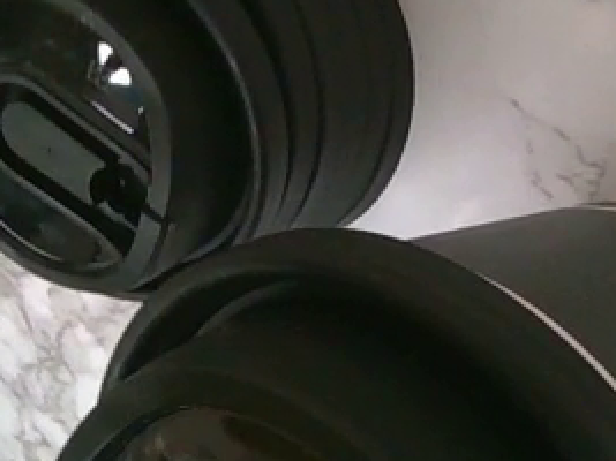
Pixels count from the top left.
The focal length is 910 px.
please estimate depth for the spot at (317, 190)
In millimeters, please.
197
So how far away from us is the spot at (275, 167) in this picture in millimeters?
179
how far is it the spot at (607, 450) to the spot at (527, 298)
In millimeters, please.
27
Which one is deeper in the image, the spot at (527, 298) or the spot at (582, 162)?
spot at (582, 162)
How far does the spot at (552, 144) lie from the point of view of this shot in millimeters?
195
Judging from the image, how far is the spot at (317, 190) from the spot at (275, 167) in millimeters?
20
